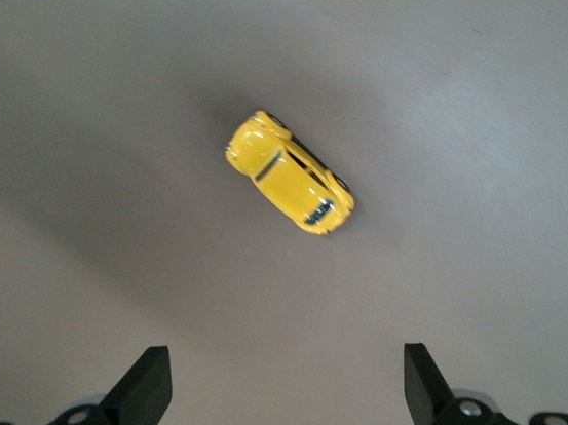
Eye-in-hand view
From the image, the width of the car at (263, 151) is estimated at 46 mm.
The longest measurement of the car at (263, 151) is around 102 mm.
